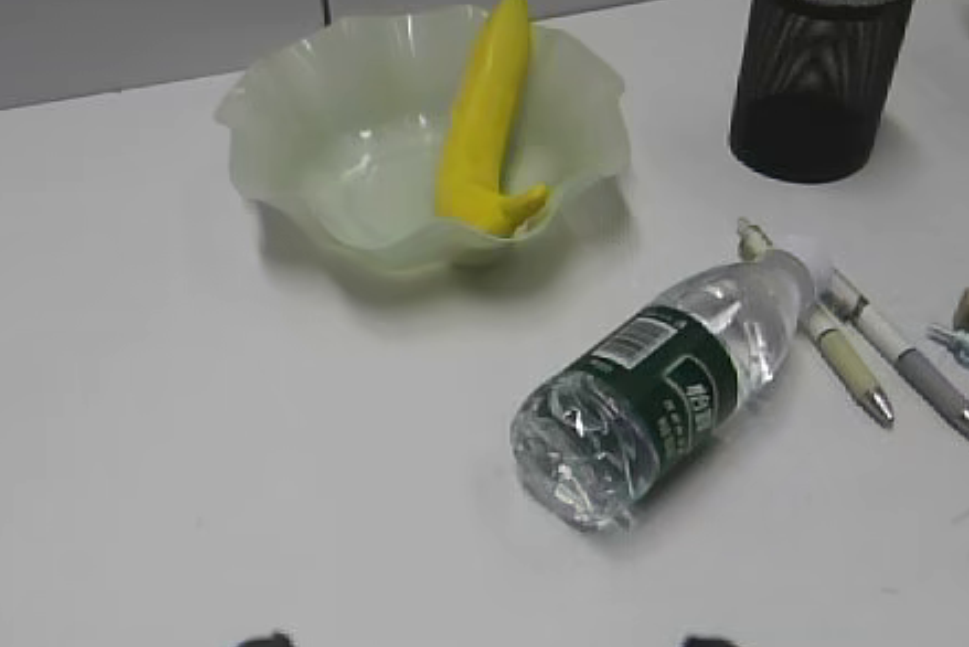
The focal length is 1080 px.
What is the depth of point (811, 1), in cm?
52.8
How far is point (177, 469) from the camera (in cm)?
46.9
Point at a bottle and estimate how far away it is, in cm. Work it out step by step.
Location: (612, 425)
Edges: (629, 322), (725, 422)
Span in the image = sqrt((725 - 629)**2 + (422 - 322)**2) = 139 px
True span ~ 5.6 cm
Distance from the camera = focal length * true span / span in the image = 1080 * 5.6 / 139 = 43.5 cm
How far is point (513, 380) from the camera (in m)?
0.499
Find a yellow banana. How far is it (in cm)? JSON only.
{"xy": [488, 98], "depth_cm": 57.5}
